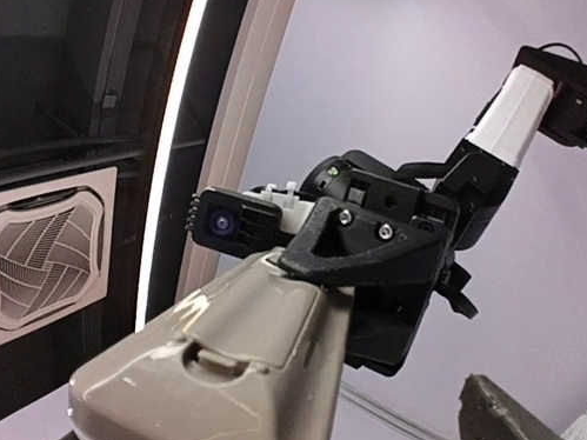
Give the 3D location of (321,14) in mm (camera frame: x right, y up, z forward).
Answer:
(55, 415, 739)

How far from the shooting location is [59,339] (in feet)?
7.319

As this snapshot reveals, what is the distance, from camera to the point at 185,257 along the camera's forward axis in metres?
2.932

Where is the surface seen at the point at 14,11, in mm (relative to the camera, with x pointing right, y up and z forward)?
(-1360, 975, 1431)

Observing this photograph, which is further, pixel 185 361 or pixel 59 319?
pixel 59 319

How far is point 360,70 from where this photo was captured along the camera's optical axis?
733mm

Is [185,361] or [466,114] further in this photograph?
[466,114]

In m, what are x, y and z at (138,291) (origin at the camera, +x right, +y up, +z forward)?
(-1.081, -0.503, 2.637)

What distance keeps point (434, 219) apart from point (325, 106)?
2.101 ft

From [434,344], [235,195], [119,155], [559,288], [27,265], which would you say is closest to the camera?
[235,195]

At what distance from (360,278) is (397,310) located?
0.180 feet

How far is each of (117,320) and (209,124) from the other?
155.7cm

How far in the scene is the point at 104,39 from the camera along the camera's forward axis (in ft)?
6.062

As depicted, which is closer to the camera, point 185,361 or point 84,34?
point 185,361

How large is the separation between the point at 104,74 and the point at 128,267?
128.7 cm

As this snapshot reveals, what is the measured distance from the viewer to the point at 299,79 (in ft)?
2.634

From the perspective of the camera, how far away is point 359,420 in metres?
0.890

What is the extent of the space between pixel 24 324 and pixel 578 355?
7.803 ft

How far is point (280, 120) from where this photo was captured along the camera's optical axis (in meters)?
0.852

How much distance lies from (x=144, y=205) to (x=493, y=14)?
2.284 metres

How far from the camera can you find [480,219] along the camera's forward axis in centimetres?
28.7

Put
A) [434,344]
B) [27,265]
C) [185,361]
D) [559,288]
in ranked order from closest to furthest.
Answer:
1. [185,361]
2. [559,288]
3. [434,344]
4. [27,265]

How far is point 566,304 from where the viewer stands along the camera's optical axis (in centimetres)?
64.1
